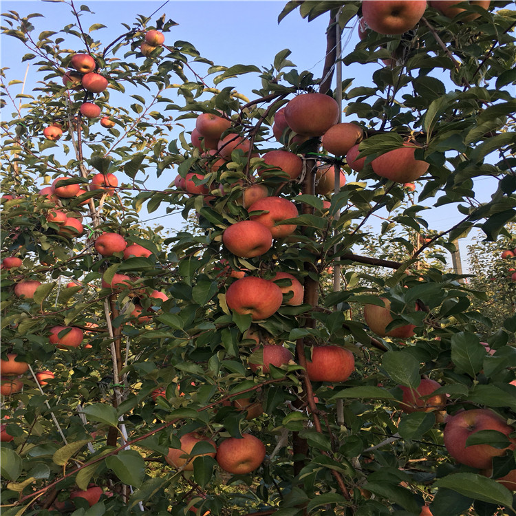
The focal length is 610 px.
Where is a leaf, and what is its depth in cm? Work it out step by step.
Pixel: (128, 467)
Opposite edges: (112, 455), (142, 479)
Size in the image = sqrt((142 - 112)^2 + (479 - 455)^2) = 38 px
Actual size: about 5.8 cm
Distance = focal length * actual size / size in the image = 610 * 5.8 / 38 = 93.1 cm
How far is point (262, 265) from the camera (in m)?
1.211
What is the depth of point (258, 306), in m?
1.108
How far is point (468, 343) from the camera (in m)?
0.932
